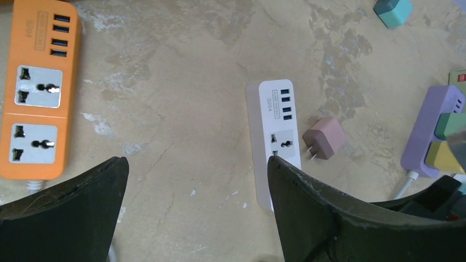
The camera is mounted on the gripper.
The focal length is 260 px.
<question>Going sideways from the right border of the picture to the plug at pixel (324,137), would the path cross the orange power strip's horizontal position?</question>
<answer>no</answer>
<question>A shout from the camera bounces off each object. Which of the orange power strip or the plug sends its echo back slower?</question>
<answer>the plug</answer>
<question>Viewed from the camera, which direction does the plug move if it trades places with the orange power strip: right or left?</question>
<answer>left</answer>
<question>If a flash went off at the camera, which object would its light reach first, the plug or the orange power strip?</question>
<answer>the orange power strip</answer>
